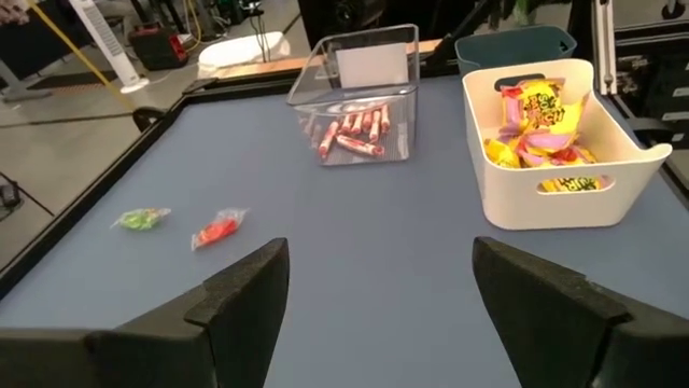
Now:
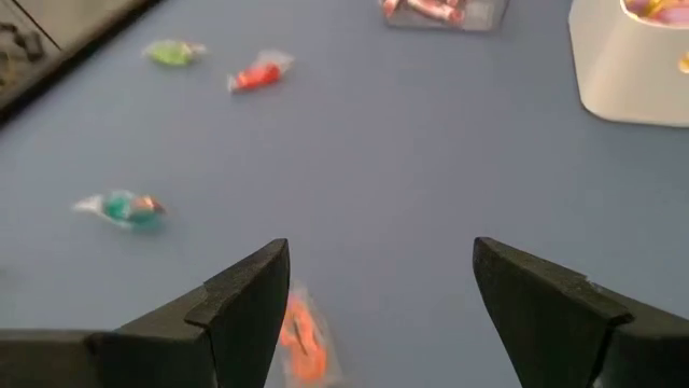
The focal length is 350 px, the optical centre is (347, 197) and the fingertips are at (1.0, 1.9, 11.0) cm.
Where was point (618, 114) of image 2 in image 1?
[514, 226]
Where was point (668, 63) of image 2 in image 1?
[528, 189]
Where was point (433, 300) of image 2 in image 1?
out of view
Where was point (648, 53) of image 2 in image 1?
[512, 186]
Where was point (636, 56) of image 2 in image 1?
[506, 189]
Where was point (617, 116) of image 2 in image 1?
[513, 228]
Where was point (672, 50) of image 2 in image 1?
[526, 181]
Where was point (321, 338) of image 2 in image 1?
out of view
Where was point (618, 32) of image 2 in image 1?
[488, 175]
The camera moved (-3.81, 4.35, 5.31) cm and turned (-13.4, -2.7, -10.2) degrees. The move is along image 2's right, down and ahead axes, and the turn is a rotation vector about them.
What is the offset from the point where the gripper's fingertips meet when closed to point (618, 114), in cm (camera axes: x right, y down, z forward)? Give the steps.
Match in image 1: (514, 226)
Lens distortion: small
With the camera's turn undone = (514, 226) rotated by (13.4, 2.7, 10.2) degrees = (534, 175)
Parallax in x = 534 - 618 = -84 px
Pixels from centre = 534 - 347 = 187 px
Depth = (focal length · move right - pixels from centre · move ahead) / parallax = (350 · (-3.81) - 187 · 5.31) / (-84) = (-1333.5 - 992.97) / (-84) = -2326.47 / (-84) = 27.7 cm
Right of the camera ≈ 21.8 cm
Down from the camera ≈ -6.6 cm
Offset = (right, down, depth) - fingertips = (21.8, -6.6, 27.7) - (1.0, 1.9, 11.0) = (20.8, -8.5, 16.7) cm
Would closing now pinch that exact spot? no
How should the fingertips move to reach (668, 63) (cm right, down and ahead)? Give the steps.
Match in image 1: (528, 189)
Lens distortion: small
With the camera's turn undone = (528, 189) rotated by (13.4, 2.7, 10.2) degrees = (560, 140)
Parallax in x = 560 - 668 = -108 px
Pixels from centre = 560 - 347 = 213 px
Depth = (focal length · move right - pixels from centre · move ahead) / parallax = (350 · (-3.81) - 213 · 5.31) / (-108) = (-1333.5 - 1131.03) / (-108) = -2464.53 / (-108) = 22.8 cm
Right of the camera ≈ 21.1 cm
Down from the camera ≈ -8.9 cm
Offset = (right, down, depth) - fingertips = (21.1, -8.9, 22.8) - (1.0, 1.9, 11.0) = (20.1, -10.8, 11.8) cm
Would closing now pinch that exact spot? no
